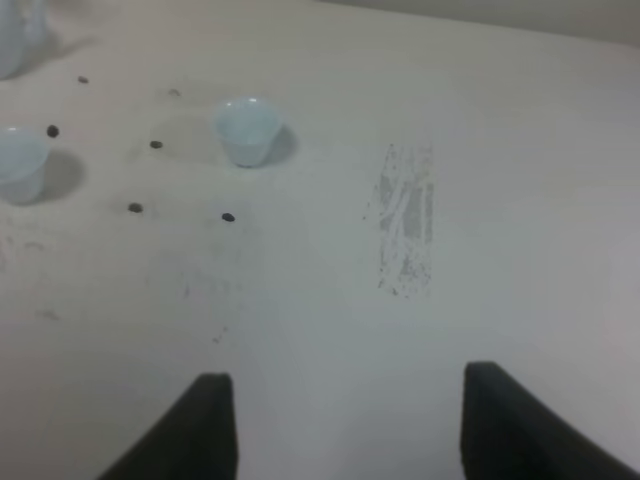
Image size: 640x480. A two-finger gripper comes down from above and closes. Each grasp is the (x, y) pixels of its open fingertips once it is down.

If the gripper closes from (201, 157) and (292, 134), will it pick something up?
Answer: Yes

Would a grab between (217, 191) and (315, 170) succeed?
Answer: No

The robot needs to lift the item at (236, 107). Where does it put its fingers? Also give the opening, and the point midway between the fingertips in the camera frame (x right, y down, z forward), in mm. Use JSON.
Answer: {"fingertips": [[200, 150], [295, 146]], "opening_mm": 76, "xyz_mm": [-56, -77, 486]}

